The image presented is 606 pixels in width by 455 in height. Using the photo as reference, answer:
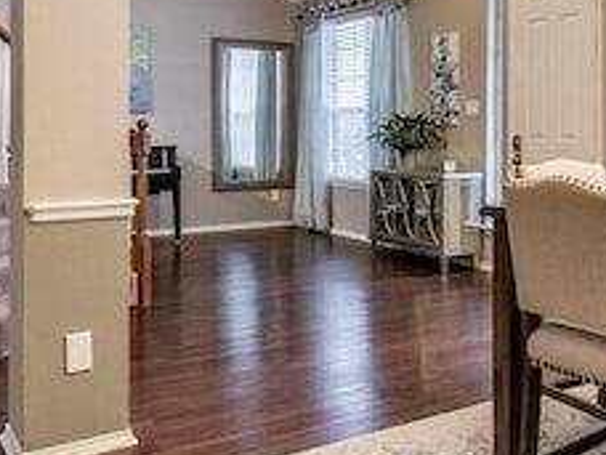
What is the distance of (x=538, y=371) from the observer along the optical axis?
2.00 meters

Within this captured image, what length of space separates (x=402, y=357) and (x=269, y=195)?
16.7ft

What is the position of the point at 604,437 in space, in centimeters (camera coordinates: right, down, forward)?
(83, 59, 209)

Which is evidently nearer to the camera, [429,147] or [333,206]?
[429,147]

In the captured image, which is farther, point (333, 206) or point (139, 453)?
point (333, 206)

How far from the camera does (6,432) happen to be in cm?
314

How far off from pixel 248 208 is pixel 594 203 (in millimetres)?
7073

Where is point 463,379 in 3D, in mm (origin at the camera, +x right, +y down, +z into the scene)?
(720, 666, 3443)

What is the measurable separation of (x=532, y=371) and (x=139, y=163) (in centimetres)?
375

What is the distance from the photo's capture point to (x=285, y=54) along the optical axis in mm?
8639

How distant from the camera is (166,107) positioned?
27.1 ft

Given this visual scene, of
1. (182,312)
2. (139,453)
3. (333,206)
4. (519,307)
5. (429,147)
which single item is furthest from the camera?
(333,206)

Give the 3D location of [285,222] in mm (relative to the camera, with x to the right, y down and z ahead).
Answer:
(-123, -78, 8784)

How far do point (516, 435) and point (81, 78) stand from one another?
5.92 feet

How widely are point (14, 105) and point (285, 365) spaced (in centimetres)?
168

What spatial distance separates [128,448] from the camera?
2.98 meters

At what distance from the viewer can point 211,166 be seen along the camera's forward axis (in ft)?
27.8

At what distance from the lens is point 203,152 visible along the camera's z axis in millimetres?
8442

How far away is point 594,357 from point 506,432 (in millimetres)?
663

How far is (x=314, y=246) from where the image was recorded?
7.33m

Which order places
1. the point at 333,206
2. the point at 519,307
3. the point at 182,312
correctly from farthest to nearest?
the point at 333,206
the point at 182,312
the point at 519,307

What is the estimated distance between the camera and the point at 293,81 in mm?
8672
